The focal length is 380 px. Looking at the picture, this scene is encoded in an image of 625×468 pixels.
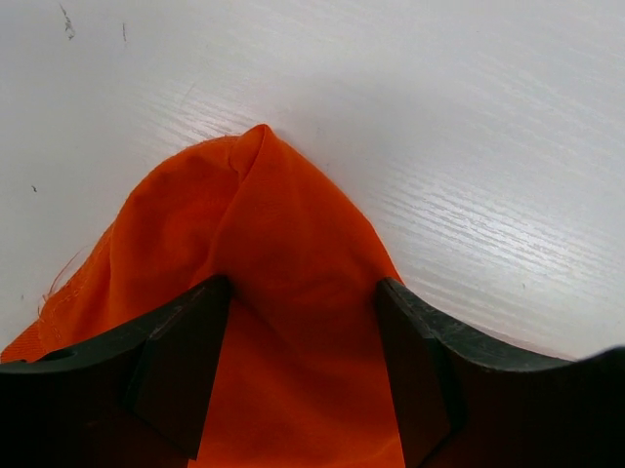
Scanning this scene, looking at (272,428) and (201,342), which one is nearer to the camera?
(201,342)

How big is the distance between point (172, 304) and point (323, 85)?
0.088m

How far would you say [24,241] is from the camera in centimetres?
14.5

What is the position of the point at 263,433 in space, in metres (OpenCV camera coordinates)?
(-0.020, 0.074, 0.145)

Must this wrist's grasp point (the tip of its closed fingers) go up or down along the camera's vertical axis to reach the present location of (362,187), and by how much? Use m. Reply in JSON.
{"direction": "up", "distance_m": 0.035}

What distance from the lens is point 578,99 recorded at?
0.134 meters

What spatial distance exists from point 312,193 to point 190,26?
70 mm

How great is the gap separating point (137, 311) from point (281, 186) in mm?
69

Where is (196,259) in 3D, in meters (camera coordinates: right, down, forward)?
(-0.043, 0.007, 0.137)

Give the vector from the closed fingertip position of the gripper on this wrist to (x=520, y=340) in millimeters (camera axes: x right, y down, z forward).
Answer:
(89, 25, 5)

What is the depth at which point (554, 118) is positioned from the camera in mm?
136

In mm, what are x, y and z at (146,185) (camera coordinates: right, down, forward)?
(-57, -18, 129)

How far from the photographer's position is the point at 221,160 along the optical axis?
0.425 feet

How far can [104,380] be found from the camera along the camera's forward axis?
0.064 meters

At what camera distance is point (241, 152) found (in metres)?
0.127

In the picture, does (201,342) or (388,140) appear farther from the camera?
(388,140)

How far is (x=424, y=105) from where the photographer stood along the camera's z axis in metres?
0.135

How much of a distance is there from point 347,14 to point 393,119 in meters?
0.038

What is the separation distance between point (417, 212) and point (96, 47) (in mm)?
127

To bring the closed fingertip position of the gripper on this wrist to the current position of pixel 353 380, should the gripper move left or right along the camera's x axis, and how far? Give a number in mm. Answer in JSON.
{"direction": "right", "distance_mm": 20}

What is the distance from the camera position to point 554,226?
5.68 inches

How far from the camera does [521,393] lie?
4.7 cm

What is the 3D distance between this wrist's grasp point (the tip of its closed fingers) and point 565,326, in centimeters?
10.9
